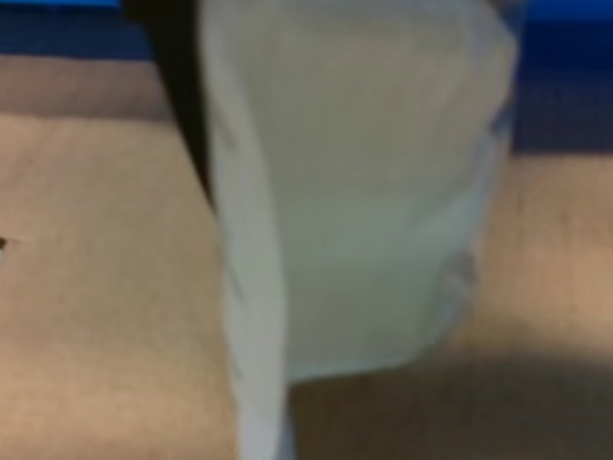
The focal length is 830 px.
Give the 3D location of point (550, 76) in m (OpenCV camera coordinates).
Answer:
(0.046, -0.029, 0.160)

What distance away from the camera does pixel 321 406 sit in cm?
10.4

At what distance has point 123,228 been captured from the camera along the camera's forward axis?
5.29 inches

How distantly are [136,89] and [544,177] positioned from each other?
0.260 feet

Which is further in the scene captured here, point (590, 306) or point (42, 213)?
point (42, 213)

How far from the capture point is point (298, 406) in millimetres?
104

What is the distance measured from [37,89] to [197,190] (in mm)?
49

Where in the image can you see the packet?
[357,211]

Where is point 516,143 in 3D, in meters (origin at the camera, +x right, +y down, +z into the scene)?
(0.036, -0.015, 0.145)

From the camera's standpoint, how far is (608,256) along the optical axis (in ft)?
0.409

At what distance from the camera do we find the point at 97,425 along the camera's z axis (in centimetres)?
10.7

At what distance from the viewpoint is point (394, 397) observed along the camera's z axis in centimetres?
10.7

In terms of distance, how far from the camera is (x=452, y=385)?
10.9cm

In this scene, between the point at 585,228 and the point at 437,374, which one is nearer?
the point at 437,374

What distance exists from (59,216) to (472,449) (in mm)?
76

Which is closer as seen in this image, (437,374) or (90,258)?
(437,374)

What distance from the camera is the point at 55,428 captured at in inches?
4.21
